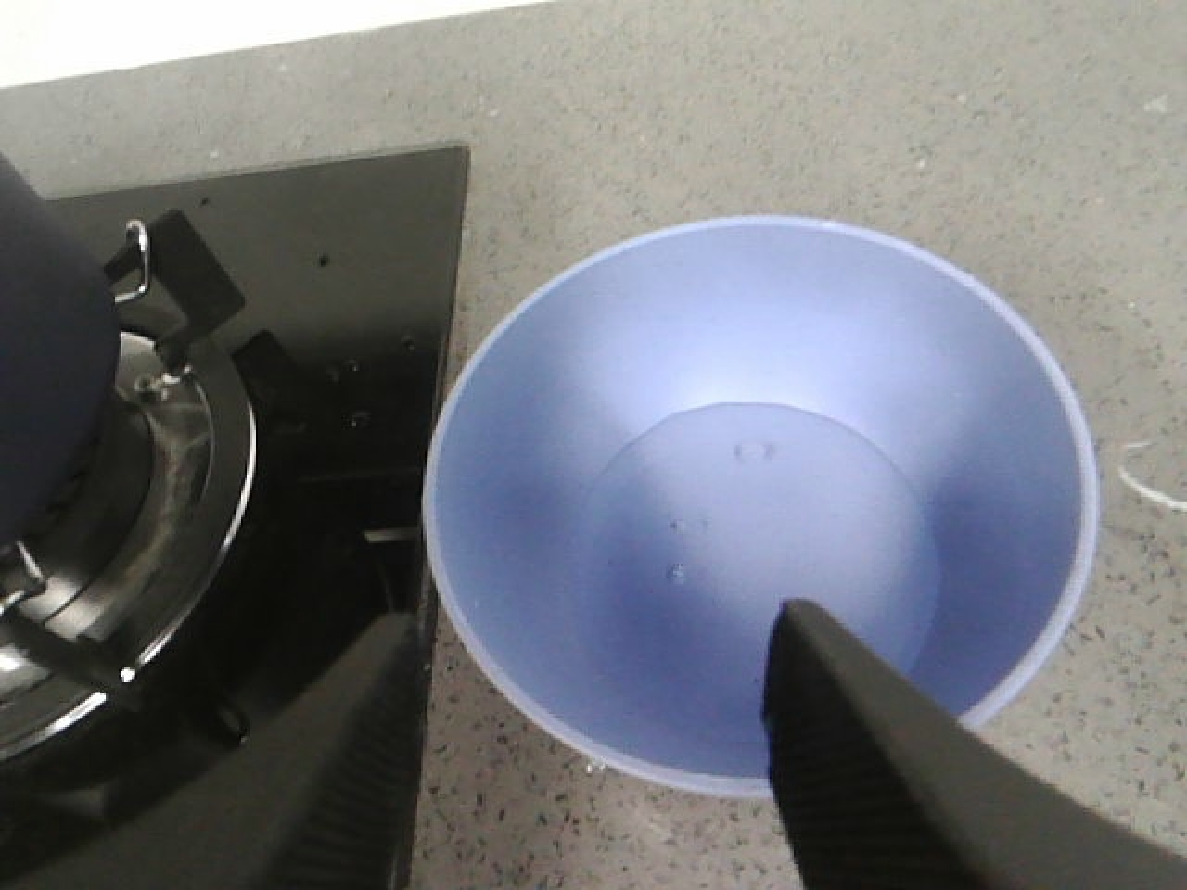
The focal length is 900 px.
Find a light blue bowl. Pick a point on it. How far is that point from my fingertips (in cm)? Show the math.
Where the fingertips would meet: at (606, 672), depth ≈ 11.7 cm
Light blue bowl: at (744, 416), depth ≈ 28.4 cm
Ahead = object depth - fingertip depth = 28.4 - 11.7 = 16.7 cm
Right of the fingertips ≈ 4.4 cm
Down from the fingertips ≈ -3.5 cm
Total distance = √(ahead² + right² + down²) = √(16.7² + 4.4² + (-3.5)²) = 17.6 cm
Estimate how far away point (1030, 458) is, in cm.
20.7
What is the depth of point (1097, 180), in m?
0.33
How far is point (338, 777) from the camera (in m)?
0.08
